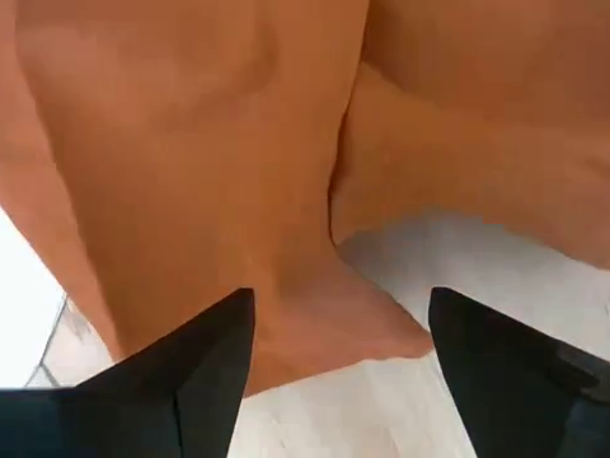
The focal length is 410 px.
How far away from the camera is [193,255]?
160mm

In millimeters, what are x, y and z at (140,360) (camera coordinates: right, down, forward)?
(-26, 21, 65)

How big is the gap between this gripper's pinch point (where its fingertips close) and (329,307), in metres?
0.04

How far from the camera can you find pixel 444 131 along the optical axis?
0.13m

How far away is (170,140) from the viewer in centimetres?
14.8

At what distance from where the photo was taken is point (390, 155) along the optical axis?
0.13 m

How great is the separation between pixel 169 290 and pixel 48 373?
9.1cm

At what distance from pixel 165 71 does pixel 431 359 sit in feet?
0.45

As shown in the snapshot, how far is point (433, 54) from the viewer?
0.392 feet

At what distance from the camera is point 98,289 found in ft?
0.56

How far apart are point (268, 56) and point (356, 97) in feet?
0.10

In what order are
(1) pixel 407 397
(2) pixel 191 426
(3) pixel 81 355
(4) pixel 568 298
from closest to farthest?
(2) pixel 191 426, (4) pixel 568 298, (1) pixel 407 397, (3) pixel 81 355

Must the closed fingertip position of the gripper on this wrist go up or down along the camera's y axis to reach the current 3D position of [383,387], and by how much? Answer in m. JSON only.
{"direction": "down", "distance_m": 0.041}

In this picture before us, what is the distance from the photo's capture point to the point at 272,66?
132 millimetres

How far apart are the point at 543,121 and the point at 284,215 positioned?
86 millimetres

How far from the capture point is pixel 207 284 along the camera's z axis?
16.2 cm

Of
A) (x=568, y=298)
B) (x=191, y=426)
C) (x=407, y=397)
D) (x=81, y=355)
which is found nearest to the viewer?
(x=191, y=426)

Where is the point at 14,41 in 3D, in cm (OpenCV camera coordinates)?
(-10.6, -6.8, 14.8)

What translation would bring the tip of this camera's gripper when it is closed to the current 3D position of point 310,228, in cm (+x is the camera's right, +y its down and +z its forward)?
(-0.8, -1.9, 3.7)

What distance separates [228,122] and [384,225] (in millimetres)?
64

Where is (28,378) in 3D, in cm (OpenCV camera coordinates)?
(-13.8, 7.5, 20.2)

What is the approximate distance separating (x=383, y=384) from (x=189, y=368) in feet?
0.36

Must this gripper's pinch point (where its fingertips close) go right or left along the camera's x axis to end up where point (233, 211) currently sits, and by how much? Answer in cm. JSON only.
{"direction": "left", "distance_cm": 3.6}

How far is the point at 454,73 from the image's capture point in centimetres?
12.1

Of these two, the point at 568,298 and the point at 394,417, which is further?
the point at 394,417

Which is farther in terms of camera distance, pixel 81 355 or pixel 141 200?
pixel 81 355

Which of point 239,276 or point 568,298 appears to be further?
point 239,276
